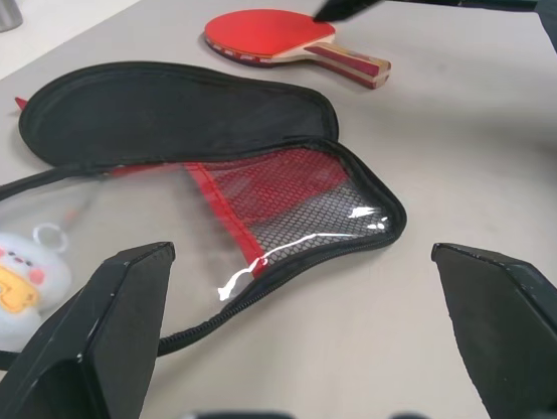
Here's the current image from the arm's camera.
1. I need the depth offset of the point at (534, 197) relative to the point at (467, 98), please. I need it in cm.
-11.6 centimetres.
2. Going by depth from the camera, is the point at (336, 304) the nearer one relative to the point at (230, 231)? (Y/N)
Y.
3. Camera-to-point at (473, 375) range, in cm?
8.6 centimetres.
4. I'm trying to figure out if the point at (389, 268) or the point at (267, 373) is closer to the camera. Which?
The point at (267, 373).
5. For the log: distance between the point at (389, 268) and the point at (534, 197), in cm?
13.9 centimetres.
